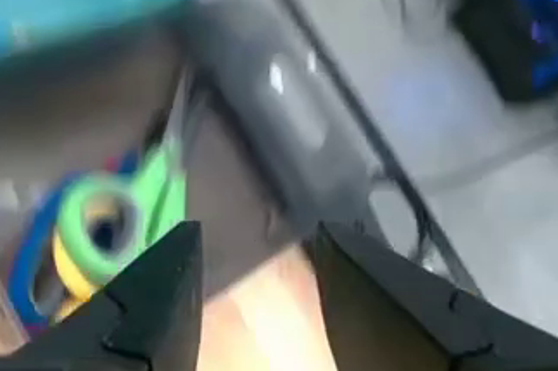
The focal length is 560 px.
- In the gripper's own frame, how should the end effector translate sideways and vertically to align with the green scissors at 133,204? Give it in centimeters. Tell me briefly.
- Move 4.1 centimeters left and 5.5 centimeters down.
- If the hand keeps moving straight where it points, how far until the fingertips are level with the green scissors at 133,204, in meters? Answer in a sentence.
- The green scissors at 133,204 lies ahead of the gripper tips, along the gripper axis, by 0.127 meters.
